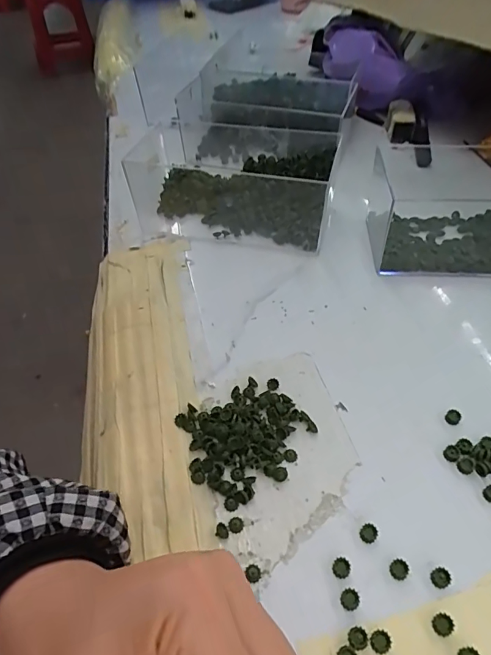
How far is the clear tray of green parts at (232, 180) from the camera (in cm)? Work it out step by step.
Endpoints: (125, 176), (332, 191)
Real size ≈ 20.9 cm
Size in the image = √((332 − 125)² + (191 − 176)²) = 208 px
Focal length ≈ 440 px
Distance from the camera = focal length × real size / size in the image = 440 × 20.9 / 208 = 44.2 cm
